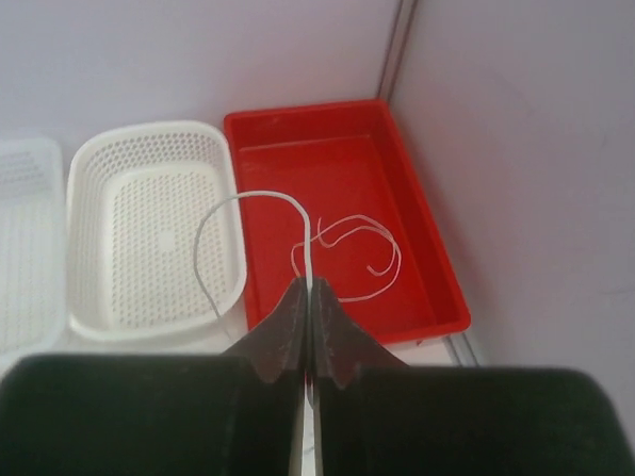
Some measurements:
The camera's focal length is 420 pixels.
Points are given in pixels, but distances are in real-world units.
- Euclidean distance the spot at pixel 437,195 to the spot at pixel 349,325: 24.5 inches.
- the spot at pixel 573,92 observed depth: 15.7 inches.
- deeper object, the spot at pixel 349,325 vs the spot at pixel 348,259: The spot at pixel 348,259.
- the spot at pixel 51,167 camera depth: 24.2 inches.
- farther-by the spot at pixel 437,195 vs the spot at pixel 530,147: 8.5 inches.
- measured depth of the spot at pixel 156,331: 19.9 inches.
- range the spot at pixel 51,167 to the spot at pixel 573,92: 26.8 inches.
